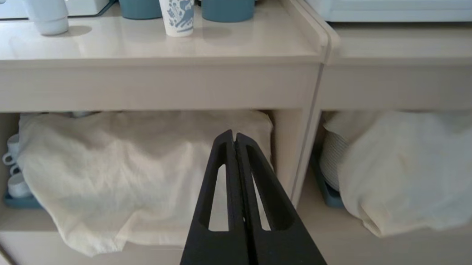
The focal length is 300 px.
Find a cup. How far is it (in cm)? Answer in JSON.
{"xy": [44, 2], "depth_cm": 54.7}
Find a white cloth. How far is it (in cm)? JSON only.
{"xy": [112, 165], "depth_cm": 78.2}
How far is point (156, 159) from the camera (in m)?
0.764
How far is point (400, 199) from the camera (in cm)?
78.5
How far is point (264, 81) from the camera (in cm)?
51.4
